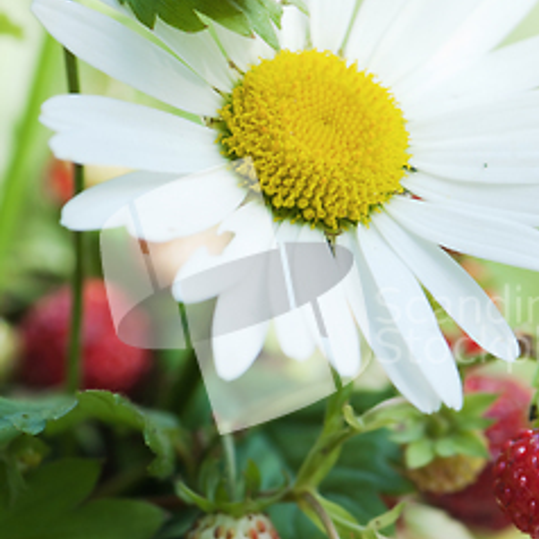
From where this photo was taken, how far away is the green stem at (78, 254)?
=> 5.2 inches
